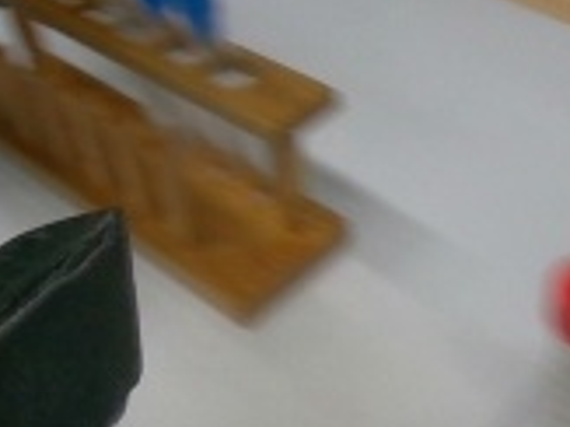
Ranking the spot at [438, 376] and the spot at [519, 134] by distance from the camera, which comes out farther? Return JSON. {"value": "spot at [519, 134]"}
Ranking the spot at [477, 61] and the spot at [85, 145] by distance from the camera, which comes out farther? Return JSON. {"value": "spot at [477, 61]"}
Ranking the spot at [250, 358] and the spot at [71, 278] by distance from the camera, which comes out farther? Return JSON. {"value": "spot at [250, 358]"}
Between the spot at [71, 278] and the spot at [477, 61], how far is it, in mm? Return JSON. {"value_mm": 427}
